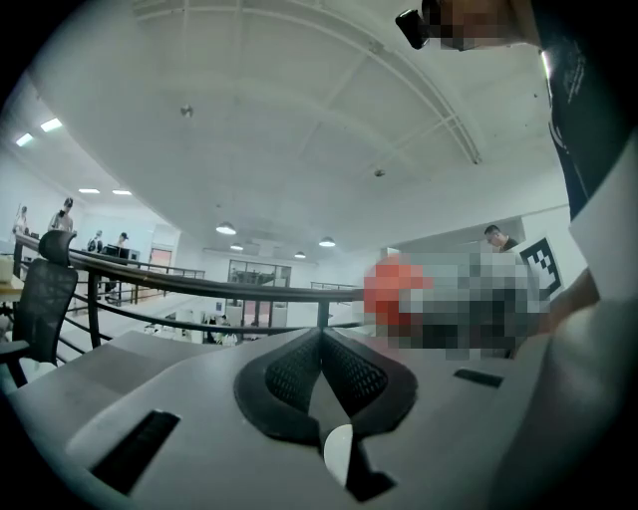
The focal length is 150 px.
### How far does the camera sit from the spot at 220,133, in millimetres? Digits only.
2178

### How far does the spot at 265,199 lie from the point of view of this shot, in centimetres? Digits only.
445.0

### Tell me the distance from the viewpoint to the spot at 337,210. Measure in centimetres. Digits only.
498.9

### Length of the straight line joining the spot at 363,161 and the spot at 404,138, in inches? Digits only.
39.1

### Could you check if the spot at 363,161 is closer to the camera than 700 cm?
Yep.

